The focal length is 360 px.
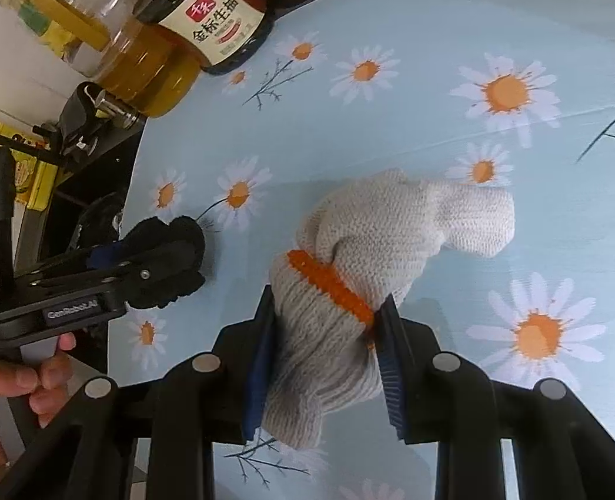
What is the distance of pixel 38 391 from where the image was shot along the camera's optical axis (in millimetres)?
171

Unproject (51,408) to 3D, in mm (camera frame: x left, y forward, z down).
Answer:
(165, 174, 108)

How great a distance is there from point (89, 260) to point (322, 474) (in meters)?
0.219

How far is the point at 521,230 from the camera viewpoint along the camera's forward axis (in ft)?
0.521

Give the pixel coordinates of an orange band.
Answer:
[331, 287]

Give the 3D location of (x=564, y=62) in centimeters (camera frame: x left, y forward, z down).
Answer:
(-15.4, 15.3, -10.7)

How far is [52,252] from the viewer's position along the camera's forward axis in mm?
617

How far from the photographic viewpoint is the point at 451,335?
0.169 meters

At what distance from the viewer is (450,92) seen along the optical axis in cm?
19.5

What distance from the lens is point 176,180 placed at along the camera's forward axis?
1.094 feet

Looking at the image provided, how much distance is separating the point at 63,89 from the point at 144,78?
1.186ft

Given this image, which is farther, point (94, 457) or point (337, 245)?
point (337, 245)

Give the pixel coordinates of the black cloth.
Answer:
(162, 237)

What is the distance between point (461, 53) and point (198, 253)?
0.728ft

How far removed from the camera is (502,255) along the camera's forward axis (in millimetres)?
162

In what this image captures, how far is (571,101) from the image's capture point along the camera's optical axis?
0.149 m

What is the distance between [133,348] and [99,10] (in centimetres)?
34.0

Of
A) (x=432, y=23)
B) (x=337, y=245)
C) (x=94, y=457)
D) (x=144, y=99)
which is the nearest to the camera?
(x=94, y=457)
